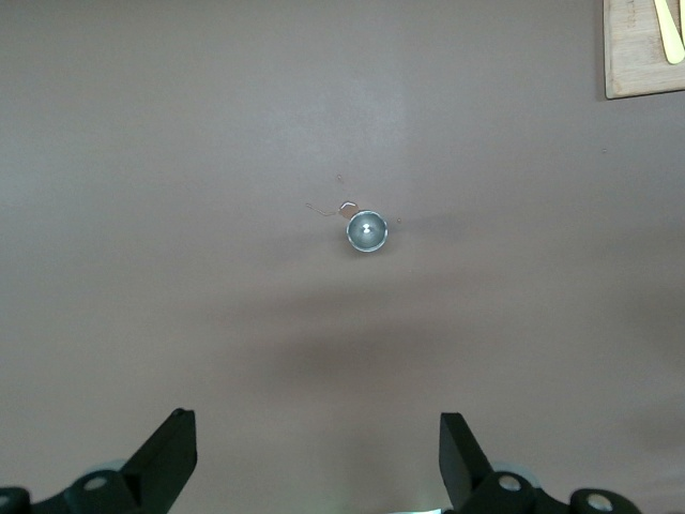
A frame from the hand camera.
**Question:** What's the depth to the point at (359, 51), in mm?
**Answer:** 558 mm

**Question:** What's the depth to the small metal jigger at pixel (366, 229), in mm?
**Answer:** 598 mm

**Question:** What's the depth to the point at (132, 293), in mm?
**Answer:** 616 mm

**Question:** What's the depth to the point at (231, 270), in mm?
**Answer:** 610 mm

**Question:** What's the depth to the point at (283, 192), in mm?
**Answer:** 591 mm

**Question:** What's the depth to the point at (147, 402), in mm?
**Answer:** 647 mm

